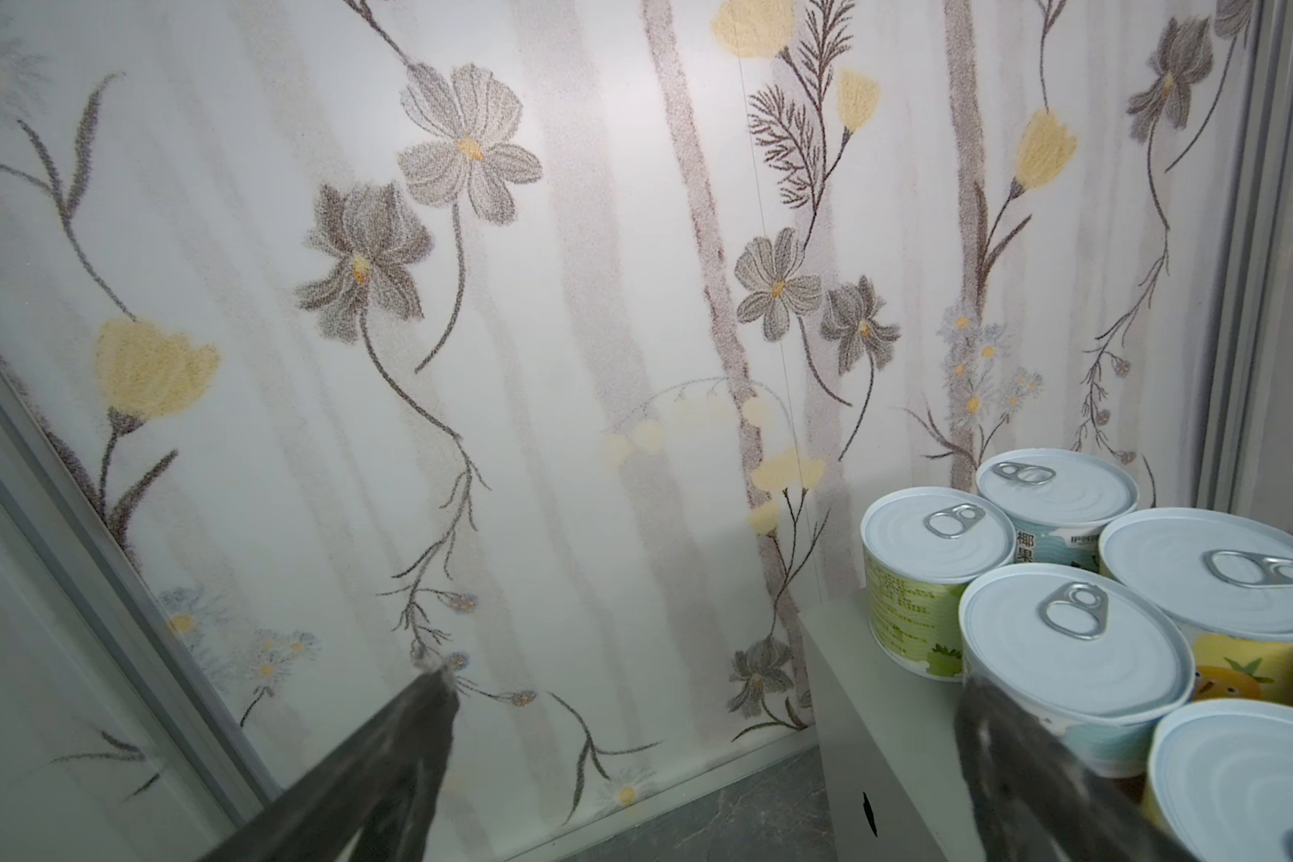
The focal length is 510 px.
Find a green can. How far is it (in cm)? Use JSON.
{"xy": [938, 536], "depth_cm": 26.5}
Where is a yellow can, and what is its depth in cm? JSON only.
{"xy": [1255, 595], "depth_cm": 19.7}
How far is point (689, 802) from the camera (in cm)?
58.2
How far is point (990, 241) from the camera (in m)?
0.561
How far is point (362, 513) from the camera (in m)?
0.454
